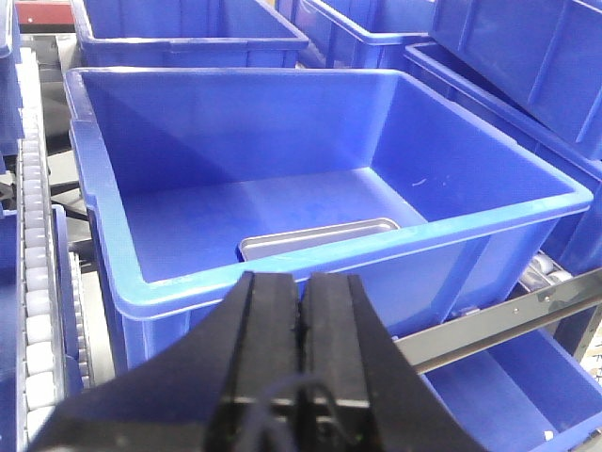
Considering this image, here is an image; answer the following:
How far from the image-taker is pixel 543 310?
1.894 ft

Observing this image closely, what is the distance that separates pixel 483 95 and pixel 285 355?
0.69 metres

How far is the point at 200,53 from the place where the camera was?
26.93 inches

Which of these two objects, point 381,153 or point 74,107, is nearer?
point 74,107

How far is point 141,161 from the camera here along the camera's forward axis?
583 millimetres

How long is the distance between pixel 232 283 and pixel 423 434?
24.5 cm

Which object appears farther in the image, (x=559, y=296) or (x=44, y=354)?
(x=559, y=296)

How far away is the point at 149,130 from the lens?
1.856 ft

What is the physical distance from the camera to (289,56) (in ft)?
2.48

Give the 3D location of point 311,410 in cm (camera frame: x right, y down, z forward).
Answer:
(0.3, 3.3, 7.6)

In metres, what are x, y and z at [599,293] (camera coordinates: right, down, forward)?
(0.405, 0.116, 0.614)

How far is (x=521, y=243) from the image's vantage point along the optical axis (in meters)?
0.50

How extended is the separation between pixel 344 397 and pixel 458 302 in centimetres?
50.7

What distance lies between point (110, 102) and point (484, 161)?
1.483ft

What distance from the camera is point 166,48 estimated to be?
0.66m

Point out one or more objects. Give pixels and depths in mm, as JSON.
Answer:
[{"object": "blue box", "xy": [93, 178], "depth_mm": 359}, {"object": "silver tray", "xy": [319, 236], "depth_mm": 613}]

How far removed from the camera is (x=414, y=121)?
2.217ft

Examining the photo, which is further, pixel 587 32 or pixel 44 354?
pixel 587 32
